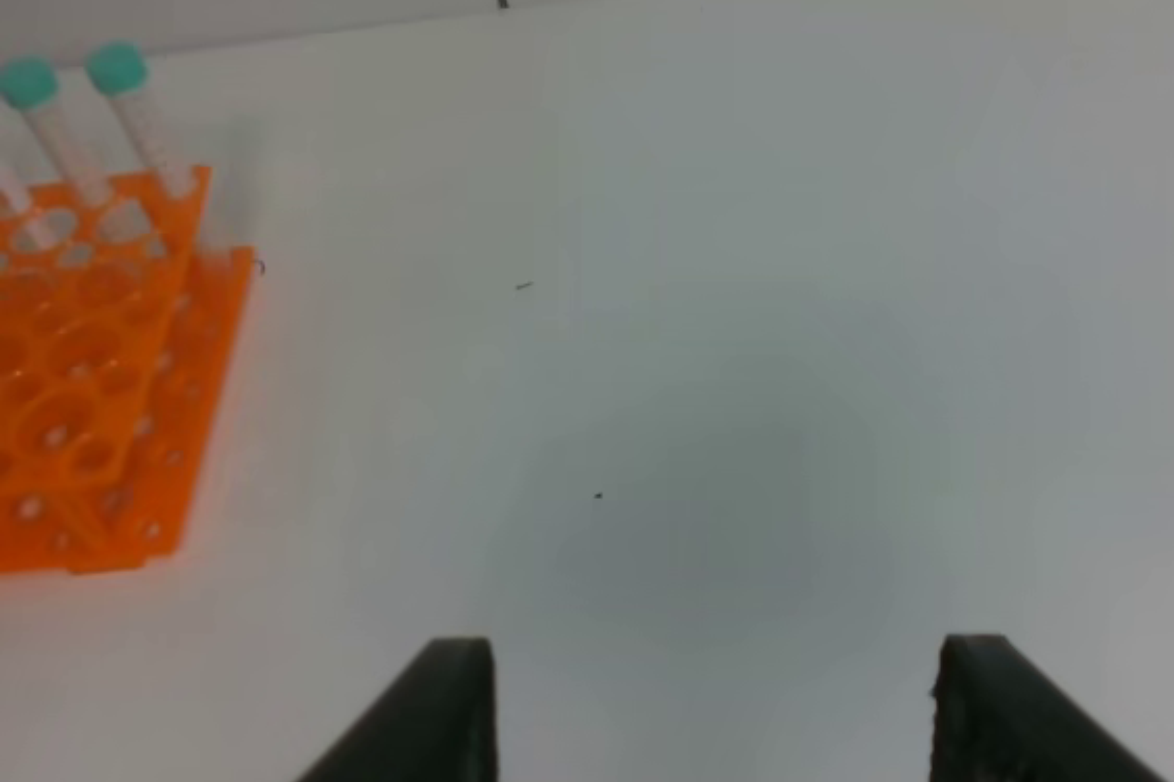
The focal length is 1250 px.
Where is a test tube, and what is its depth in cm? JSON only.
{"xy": [117, 71], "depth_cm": 48.1}
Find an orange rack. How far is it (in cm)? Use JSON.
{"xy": [117, 332], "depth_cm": 47.6}
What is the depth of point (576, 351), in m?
0.512
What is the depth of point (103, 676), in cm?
44.0
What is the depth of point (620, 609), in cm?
43.1
